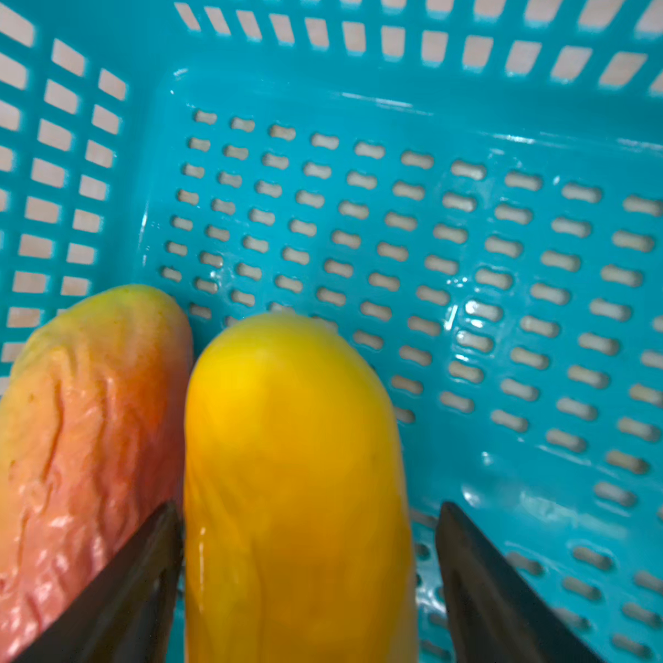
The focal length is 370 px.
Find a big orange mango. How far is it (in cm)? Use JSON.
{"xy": [298, 526], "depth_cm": 6.8}
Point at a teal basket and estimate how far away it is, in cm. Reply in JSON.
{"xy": [545, 191], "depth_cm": 10.2}
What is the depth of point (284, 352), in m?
0.07
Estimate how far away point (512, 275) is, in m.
0.11
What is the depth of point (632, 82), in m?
0.09
